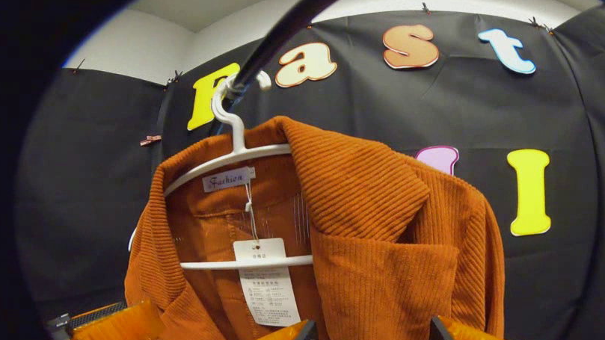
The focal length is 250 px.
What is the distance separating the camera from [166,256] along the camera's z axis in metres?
0.170

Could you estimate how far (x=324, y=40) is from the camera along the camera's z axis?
0.827 metres

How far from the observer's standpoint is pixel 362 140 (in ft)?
0.538

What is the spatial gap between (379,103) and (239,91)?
58.0 cm

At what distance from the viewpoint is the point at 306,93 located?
0.788 metres

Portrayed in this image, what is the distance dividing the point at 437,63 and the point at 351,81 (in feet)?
0.986

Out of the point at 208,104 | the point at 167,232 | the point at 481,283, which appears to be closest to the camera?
the point at 481,283

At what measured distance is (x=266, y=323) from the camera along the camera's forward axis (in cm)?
16.8

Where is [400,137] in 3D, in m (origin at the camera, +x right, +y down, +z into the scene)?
(0.270, -0.112, 0.634)

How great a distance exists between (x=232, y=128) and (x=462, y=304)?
24.4 cm

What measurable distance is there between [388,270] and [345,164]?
8.1 centimetres

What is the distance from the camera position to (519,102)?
50.9 cm

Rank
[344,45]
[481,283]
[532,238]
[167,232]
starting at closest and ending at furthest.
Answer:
1. [481,283]
2. [167,232]
3. [532,238]
4. [344,45]

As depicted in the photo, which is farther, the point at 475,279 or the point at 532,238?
the point at 532,238

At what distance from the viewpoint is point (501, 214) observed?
1.543 ft

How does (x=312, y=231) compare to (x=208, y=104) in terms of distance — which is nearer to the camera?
(x=312, y=231)

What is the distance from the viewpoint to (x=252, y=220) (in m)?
0.190

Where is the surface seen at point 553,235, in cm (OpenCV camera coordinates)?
(71.1, 17.8, 37.5)

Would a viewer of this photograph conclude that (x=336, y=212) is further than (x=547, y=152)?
No

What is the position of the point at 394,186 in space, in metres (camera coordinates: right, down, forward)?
(0.058, 0.011, 0.144)

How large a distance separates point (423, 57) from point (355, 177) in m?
0.779

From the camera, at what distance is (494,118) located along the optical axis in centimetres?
53.6

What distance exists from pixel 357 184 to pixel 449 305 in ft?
0.381
